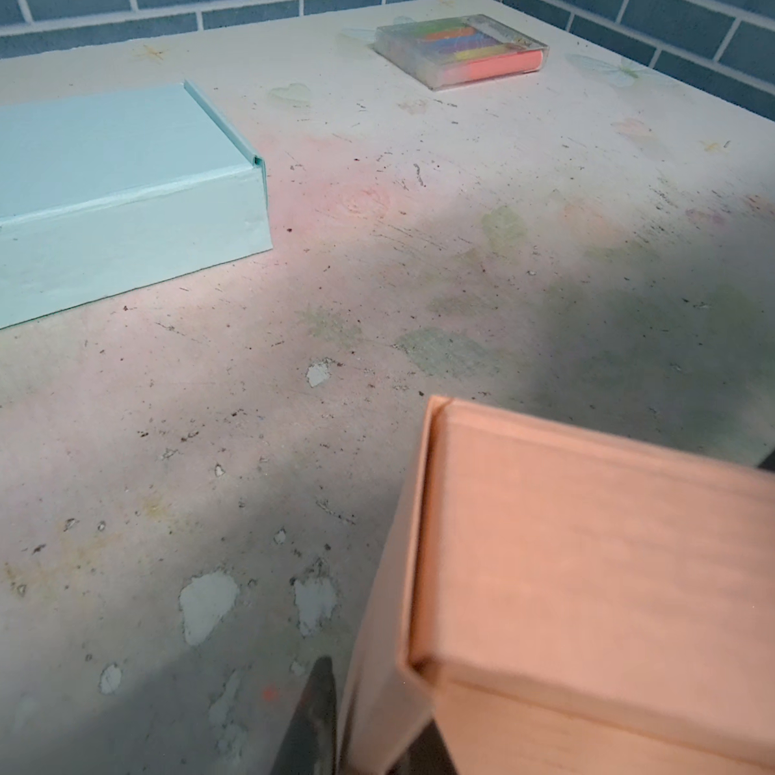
You're trying to reach the paper box @ column 51, row 204. Move left or right? Tell me briefly.
=> The answer is left.
How far should the end effector advance along its axis to be level with the paper box @ column 51, row 204? Tell me briefly.
=> Still 14.6 cm.
